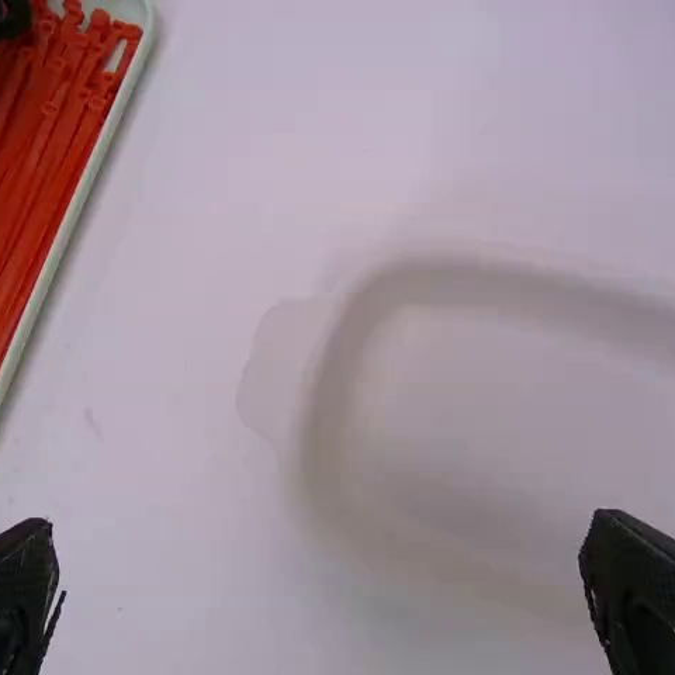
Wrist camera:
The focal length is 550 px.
### Tell the distance of the fingers tips to the dish at column 501, row 422.
Options: 0.091 m | 0.177 m
0.177 m

